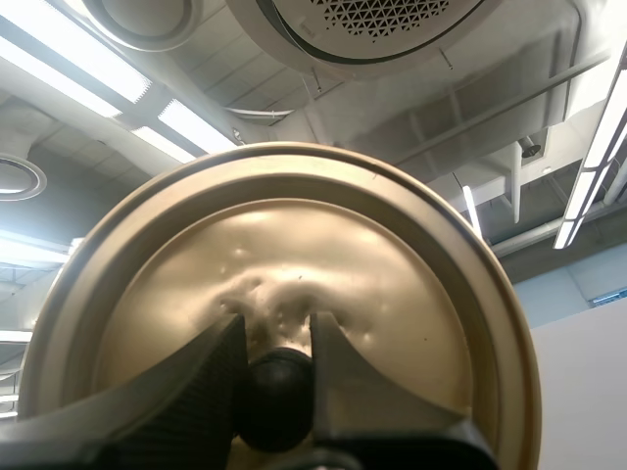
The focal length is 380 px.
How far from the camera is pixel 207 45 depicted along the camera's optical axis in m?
2.007

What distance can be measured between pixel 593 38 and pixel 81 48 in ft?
5.795

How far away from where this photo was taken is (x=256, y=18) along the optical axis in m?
1.011

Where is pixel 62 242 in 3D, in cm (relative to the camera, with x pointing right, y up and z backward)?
(-162.3, -5.5, -237.0)

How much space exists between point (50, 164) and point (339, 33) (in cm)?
218.2

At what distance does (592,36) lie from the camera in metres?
1.455

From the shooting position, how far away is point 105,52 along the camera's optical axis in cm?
100.2

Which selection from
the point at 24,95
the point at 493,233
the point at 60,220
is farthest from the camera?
the point at 493,233

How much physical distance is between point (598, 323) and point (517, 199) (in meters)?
2.712

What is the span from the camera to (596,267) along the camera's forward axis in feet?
11.455

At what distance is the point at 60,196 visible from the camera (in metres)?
2.518

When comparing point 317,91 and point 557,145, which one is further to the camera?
point 557,145

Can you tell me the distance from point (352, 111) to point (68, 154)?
5.991ft

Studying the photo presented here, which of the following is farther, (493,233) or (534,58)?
(493,233)

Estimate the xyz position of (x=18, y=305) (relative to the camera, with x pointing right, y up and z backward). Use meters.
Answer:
(-2.290, -0.549, -2.854)

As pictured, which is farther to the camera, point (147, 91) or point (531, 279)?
point (531, 279)

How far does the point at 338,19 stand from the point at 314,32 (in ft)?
0.242

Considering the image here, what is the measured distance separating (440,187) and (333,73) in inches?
55.58

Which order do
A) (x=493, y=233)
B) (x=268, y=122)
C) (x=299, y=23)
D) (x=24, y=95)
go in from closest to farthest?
(x=299, y=23) → (x=24, y=95) → (x=268, y=122) → (x=493, y=233)

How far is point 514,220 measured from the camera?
10.680ft

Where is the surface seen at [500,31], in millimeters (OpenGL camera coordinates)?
(649, 732, -1365)

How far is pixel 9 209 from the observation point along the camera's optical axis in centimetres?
213.5

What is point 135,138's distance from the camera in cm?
173.5
